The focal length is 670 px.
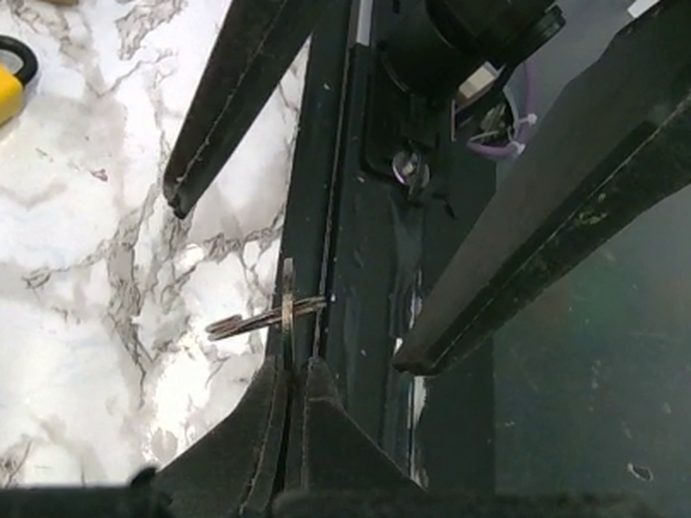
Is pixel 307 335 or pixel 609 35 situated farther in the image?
pixel 609 35

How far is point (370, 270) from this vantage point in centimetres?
42.5

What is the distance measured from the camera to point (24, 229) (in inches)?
12.86

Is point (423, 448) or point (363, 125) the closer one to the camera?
point (423, 448)

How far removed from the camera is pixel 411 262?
44.4 cm

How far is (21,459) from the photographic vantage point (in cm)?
28.8

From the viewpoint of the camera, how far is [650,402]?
508mm

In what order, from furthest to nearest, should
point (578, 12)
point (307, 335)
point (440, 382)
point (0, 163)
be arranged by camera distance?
1. point (578, 12)
2. point (440, 382)
3. point (307, 335)
4. point (0, 163)

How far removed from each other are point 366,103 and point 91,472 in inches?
11.85

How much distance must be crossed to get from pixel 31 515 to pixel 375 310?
0.386m

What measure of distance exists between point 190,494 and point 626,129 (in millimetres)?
70

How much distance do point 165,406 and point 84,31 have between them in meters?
0.221

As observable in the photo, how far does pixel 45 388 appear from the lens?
0.997ft

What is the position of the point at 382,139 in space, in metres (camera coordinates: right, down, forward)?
(0.025, -0.081, 0.464)

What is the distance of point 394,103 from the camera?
48.4 centimetres

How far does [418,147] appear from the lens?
47.8cm

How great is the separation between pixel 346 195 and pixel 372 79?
0.327 feet

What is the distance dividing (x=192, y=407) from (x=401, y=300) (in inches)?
6.09

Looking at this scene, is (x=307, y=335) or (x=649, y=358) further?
(x=649, y=358)

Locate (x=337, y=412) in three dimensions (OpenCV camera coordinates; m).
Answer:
(-0.001, 0.025, 0.108)

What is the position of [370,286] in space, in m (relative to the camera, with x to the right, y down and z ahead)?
(0.015, 0.018, 0.421)

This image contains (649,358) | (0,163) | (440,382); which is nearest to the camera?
(0,163)

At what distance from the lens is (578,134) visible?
0.102 metres
